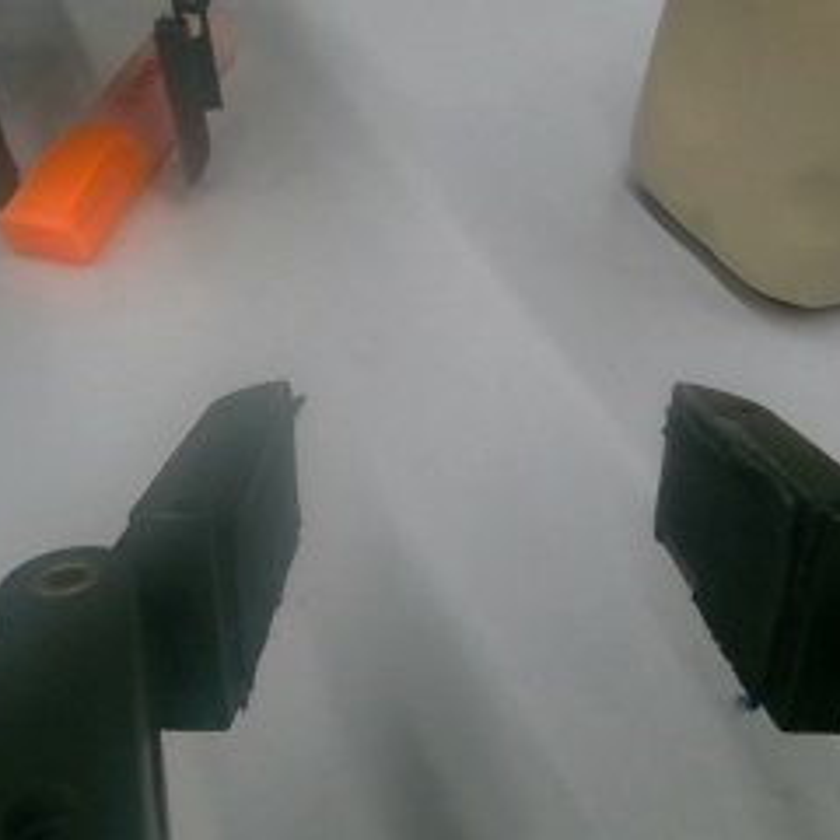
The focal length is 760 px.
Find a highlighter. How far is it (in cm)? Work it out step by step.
Position in the image: (82, 183)
Edge pixels: (67, 133), (139, 188)
Span in the image = √((139 − 67)² + (188 − 133)²) = 91 px
Actual span ≈ 2.4 cm
Depth = focal length × actual span ÷ span in the image = 760 × 2.4 ÷ 91 = 20.0 cm
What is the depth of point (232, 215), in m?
0.211
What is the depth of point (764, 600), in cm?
8.0
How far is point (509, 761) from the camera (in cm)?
12.7
